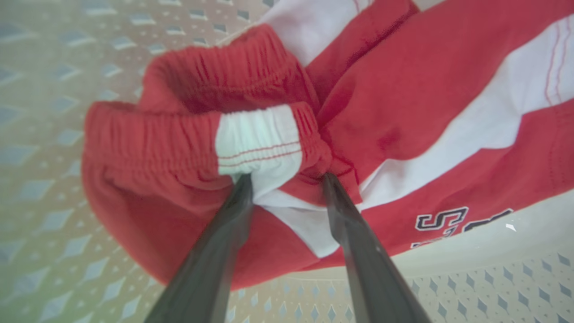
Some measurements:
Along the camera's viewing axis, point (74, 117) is 3.6 inches out.
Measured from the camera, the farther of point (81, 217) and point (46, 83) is point (81, 217).
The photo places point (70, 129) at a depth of 3.5 inches.
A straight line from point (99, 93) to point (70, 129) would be 0.8 inches long.
